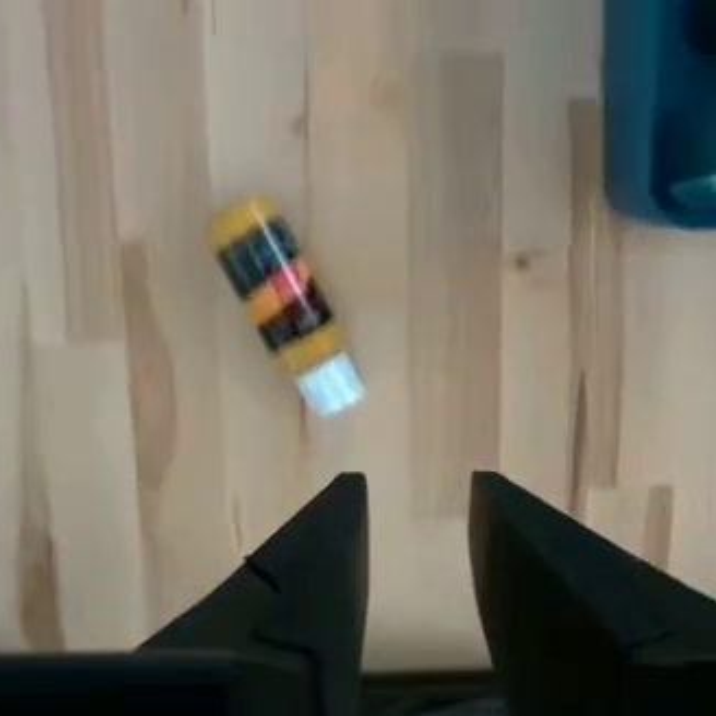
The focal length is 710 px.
(1) Please work out how wide the fallen paint bottle located at (287, 304) is. Report lengths in inches.
Solution: 1.3 inches
(2) Longest side of the fallen paint bottle located at (287, 304) — how long? Report lengths in inches.
Solution: 3.9 inches
